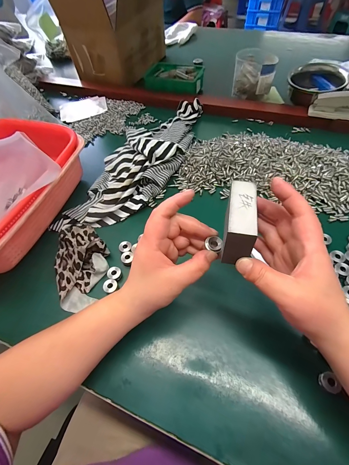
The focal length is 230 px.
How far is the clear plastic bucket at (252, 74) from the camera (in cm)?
58.3
